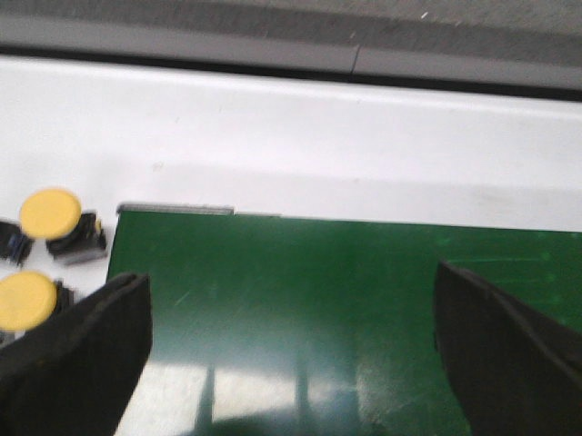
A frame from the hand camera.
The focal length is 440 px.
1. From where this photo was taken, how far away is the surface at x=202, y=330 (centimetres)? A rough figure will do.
28
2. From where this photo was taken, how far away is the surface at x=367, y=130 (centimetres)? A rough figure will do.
44
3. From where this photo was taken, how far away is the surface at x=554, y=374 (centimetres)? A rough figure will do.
7
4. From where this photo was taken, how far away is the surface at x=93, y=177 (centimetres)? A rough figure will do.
38
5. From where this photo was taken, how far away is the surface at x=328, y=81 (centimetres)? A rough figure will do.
46
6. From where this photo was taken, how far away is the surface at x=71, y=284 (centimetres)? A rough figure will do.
34
